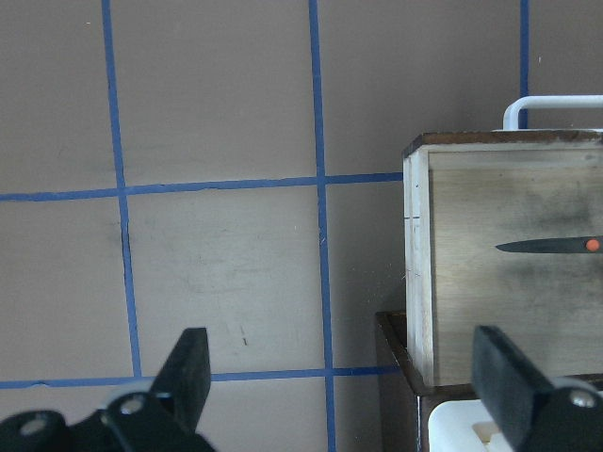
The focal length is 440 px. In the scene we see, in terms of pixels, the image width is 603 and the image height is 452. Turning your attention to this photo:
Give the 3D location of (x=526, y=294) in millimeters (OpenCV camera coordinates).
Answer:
(202, 64, 408)

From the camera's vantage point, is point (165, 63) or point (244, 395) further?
point (244, 395)

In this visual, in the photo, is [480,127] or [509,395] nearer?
[509,395]

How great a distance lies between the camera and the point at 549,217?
1.345 feet

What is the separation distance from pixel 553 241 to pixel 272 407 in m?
0.38

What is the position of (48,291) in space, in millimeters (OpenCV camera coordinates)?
(-322, 82, 543)

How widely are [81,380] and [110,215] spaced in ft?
0.70

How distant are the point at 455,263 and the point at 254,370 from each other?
286mm

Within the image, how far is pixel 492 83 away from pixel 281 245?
31.3 centimetres

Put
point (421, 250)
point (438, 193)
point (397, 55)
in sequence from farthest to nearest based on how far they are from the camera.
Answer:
point (397, 55)
point (438, 193)
point (421, 250)

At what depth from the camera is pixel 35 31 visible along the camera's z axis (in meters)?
0.51

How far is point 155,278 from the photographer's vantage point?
1.770ft

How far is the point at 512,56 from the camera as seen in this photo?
0.51m

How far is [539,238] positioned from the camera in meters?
0.41

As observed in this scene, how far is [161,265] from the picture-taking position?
53.8 cm

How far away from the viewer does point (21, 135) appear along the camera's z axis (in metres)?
0.53

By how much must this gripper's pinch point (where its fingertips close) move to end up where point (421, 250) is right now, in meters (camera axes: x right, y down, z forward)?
(0.081, -0.017, 0.204)

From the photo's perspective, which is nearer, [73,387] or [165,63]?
[165,63]

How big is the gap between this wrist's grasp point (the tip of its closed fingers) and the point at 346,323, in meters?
0.39

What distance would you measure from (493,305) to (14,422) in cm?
39.5

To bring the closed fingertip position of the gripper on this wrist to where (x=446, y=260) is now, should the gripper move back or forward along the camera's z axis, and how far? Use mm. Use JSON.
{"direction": "forward", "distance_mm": 252}

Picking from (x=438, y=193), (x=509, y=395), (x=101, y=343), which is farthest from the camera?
(x=101, y=343)

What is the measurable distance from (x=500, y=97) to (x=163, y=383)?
51.7 cm

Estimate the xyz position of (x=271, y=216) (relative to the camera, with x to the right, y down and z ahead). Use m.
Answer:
(-0.045, -0.011, 0.531)

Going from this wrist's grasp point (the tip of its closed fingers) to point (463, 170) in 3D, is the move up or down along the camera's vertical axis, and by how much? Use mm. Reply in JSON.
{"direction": "up", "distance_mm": 89}

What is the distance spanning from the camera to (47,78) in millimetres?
519

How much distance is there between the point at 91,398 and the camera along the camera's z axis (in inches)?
21.84
